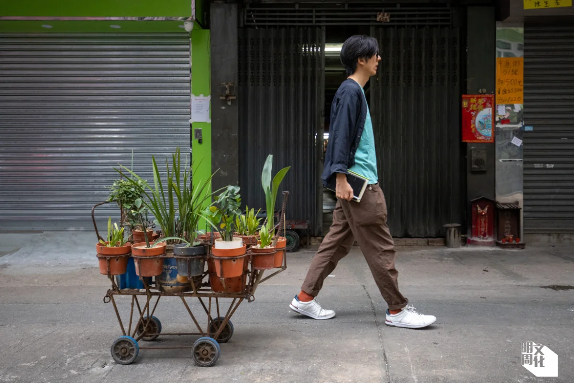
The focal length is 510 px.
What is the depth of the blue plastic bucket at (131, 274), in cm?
335.7
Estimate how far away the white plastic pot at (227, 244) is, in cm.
311.9
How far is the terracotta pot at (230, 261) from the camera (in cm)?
308.4
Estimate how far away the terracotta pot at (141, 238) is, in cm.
365.4
